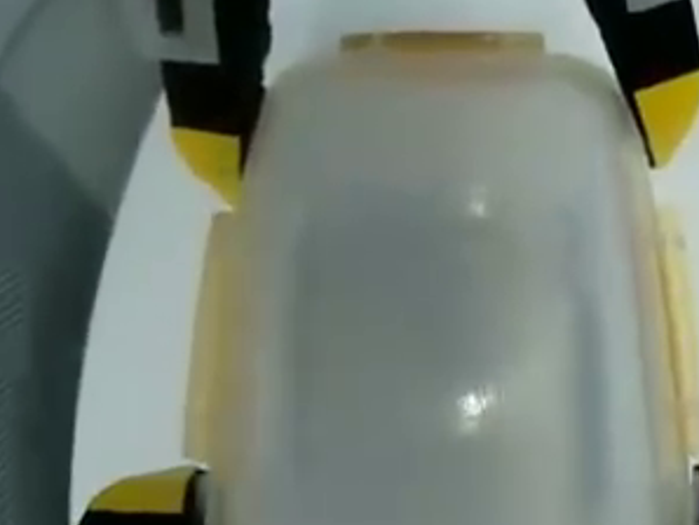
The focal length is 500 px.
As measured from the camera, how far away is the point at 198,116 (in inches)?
4.84

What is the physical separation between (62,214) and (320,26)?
17.4 cm

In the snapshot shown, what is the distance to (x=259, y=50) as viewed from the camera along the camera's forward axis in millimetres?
114

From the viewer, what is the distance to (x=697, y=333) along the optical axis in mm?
155

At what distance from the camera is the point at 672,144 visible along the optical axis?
10.8 centimetres

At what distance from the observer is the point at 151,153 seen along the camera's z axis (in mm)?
235

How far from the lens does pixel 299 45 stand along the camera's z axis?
0.245 metres

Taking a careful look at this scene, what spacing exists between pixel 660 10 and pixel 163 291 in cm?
20.2

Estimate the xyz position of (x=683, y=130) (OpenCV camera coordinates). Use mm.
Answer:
(85, -34, 103)

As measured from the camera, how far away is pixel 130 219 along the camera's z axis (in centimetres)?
22.2

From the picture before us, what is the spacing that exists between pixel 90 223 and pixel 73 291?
0.037 m

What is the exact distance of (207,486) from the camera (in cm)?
10.0

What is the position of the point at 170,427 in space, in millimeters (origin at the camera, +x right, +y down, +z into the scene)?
(-74, 65, 182)

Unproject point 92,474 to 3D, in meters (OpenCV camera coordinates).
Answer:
(-0.114, 0.090, 0.180)

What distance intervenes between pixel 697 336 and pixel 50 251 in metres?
0.300

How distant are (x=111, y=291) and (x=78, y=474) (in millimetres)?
84

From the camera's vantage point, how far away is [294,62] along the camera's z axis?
241 mm

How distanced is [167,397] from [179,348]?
2.1cm
